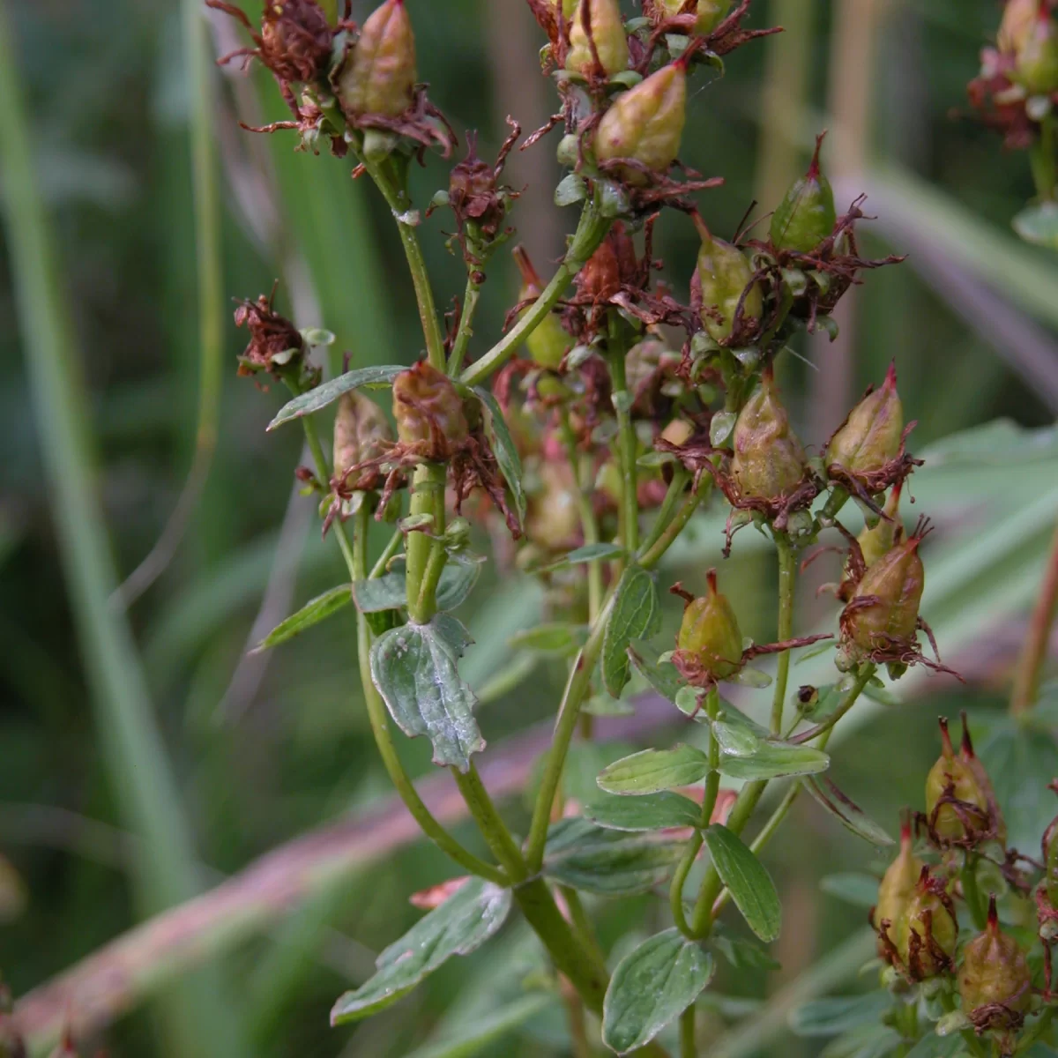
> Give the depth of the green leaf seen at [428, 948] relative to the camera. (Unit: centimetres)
13.1 centimetres
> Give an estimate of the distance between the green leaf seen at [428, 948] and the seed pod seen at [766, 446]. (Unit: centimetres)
4.4 centimetres
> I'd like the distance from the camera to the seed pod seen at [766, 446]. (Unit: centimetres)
11.6 centimetres
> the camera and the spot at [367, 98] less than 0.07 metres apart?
No
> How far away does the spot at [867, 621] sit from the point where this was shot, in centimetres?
11.7 centimetres
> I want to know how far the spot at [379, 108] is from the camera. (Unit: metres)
0.114 metres
